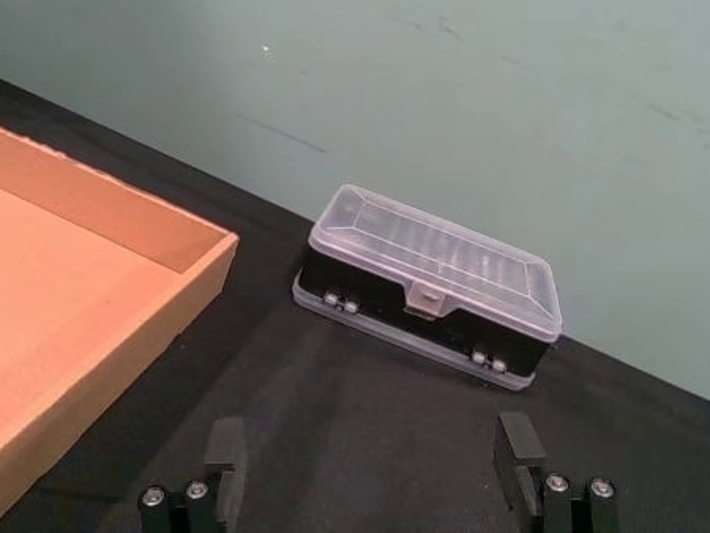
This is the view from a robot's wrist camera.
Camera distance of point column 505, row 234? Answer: ~72 centimetres
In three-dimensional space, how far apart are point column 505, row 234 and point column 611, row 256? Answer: ~12 centimetres
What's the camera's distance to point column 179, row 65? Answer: ~75 centimetres
